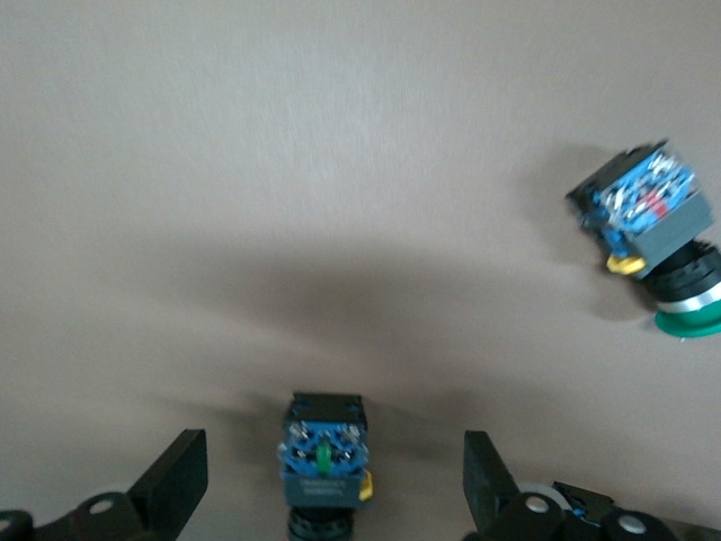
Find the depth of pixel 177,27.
Pixel 177,27 appears at a camera distance of 17.4 centimetres.

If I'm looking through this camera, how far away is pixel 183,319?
The scene depth at pixel 183,319 is 19.5 centimetres.

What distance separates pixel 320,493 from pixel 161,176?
As the crow flies, pixel 320,493 to pixel 161,176 is 15.2 centimetres.

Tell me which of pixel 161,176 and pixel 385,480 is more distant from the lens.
Seen from the camera, of pixel 161,176 and pixel 385,480 the further one is pixel 385,480.

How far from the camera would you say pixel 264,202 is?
Pixel 264,202 appears at a camera distance of 18.8 centimetres.

